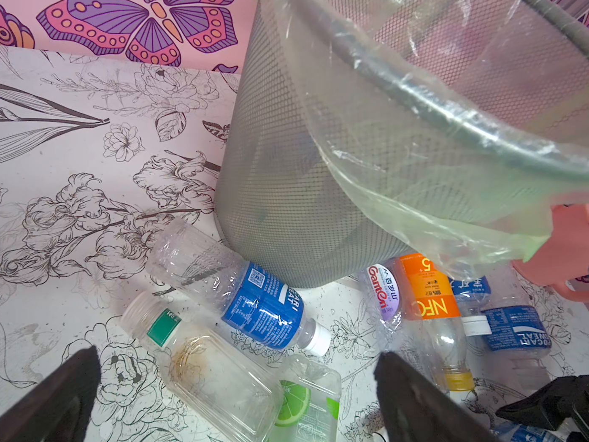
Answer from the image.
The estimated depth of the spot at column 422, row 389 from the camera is 8.6 cm.
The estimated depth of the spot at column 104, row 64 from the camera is 40.0 cm.
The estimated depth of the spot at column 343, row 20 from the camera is 12.2 cm.
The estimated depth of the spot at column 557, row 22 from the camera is 26.8 cm.
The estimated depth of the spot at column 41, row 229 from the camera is 27.3 cm.
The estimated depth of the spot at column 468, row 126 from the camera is 12.6 cm.
